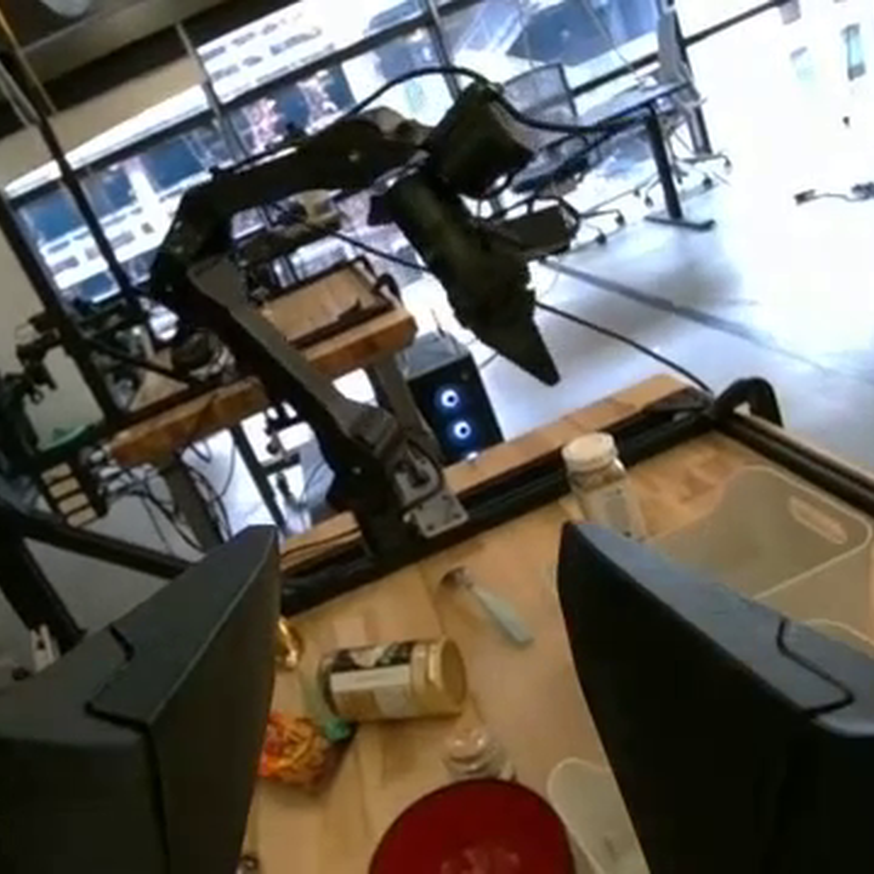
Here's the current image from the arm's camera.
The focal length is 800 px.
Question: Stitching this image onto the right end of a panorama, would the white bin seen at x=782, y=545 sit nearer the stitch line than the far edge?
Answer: no

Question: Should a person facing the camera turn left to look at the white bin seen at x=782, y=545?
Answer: yes

